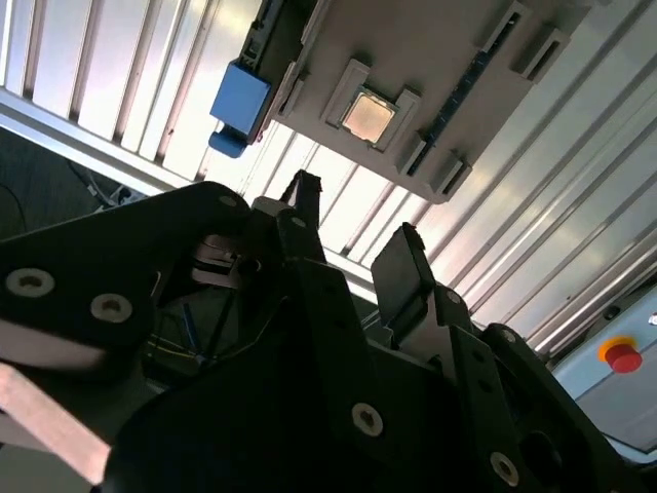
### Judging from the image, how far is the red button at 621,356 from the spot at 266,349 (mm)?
446

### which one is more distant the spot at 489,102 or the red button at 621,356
red button at 621,356

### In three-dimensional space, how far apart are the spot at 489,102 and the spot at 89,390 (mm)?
342

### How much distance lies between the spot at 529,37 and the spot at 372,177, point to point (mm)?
162

